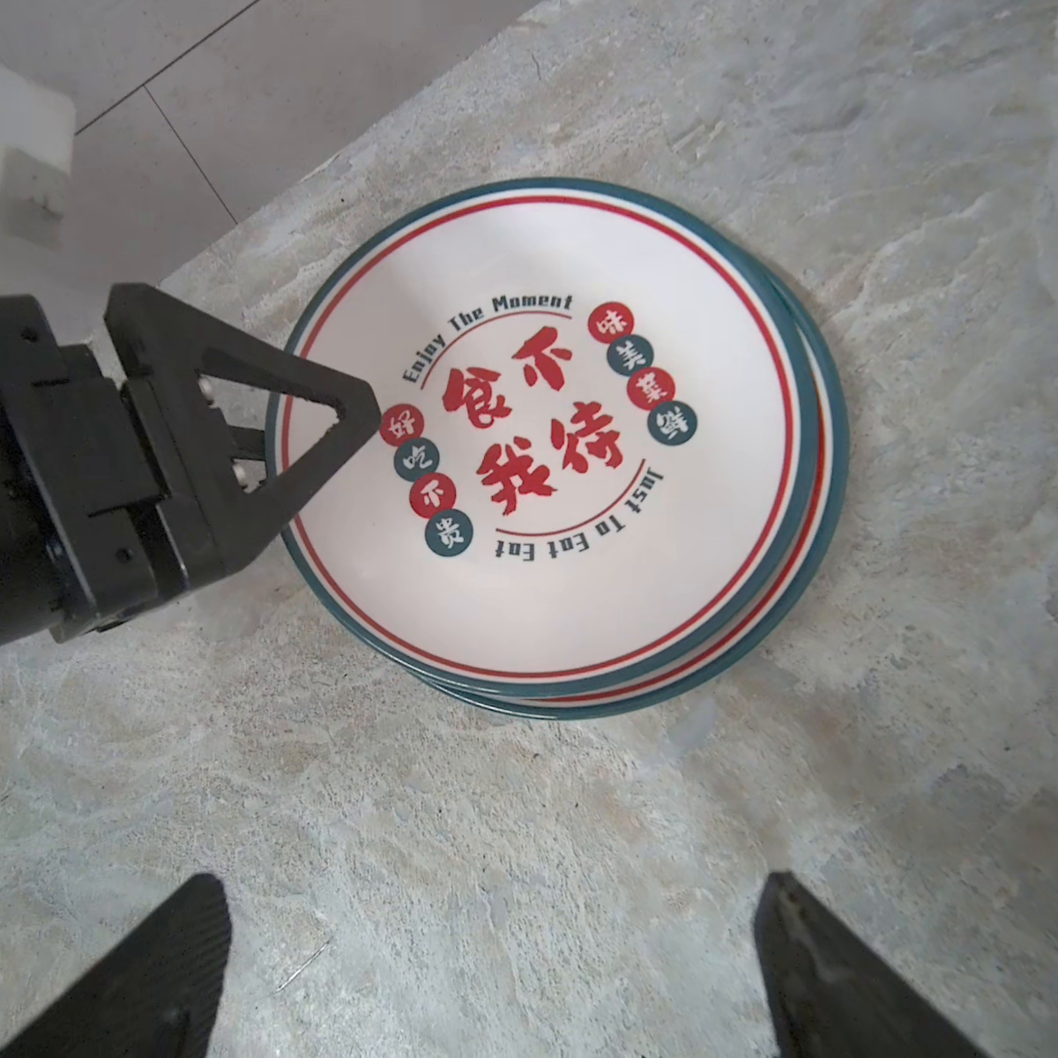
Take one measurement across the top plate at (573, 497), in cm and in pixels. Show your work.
True size: about 20.2 cm
Opposite edges: (545, 693), (557, 180)
Apparent size = sqrt((557 - 545)^2 + (693 - 180)^2) = 513 px
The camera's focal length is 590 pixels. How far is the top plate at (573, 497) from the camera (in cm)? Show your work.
Distance from the camera = focal length * true size / apparent size = 590 * 20.2 / 513 = 23.2 cm
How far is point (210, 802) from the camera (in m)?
0.24
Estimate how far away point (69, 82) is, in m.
0.31
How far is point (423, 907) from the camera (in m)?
0.21
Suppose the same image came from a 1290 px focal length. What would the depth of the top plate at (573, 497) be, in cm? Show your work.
Distance from the camera = focal length * true size / apparent size = 1290 * 20.2 / 513 = 50.8 cm
